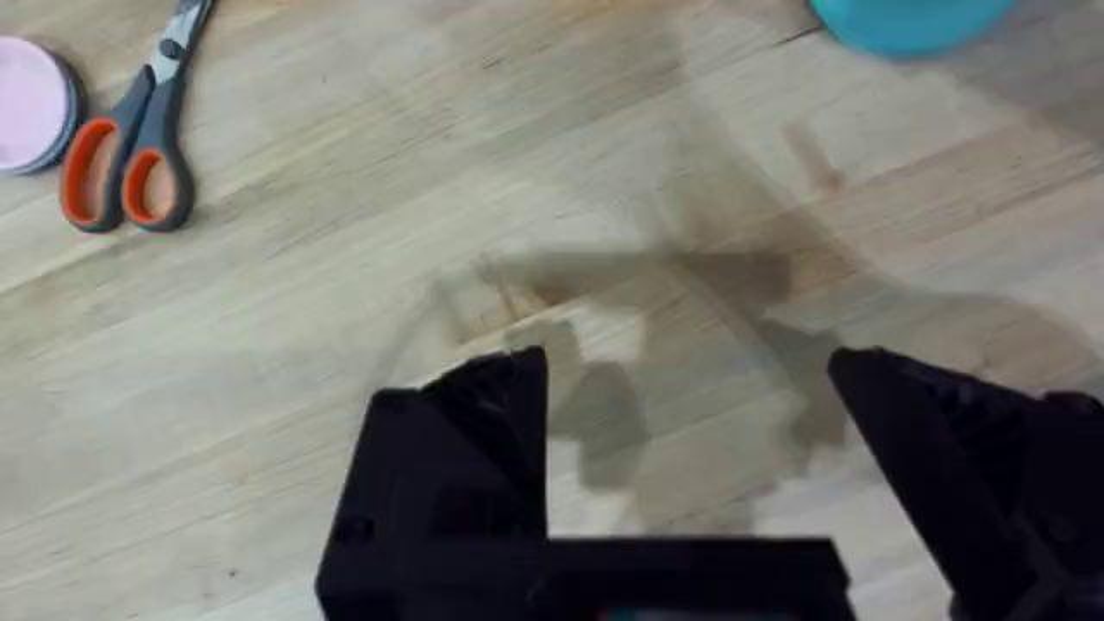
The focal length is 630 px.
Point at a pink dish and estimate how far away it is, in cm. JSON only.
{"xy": [31, 104], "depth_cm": 37.7}
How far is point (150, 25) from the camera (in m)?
0.39
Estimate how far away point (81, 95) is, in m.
0.39
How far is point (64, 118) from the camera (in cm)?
37.3
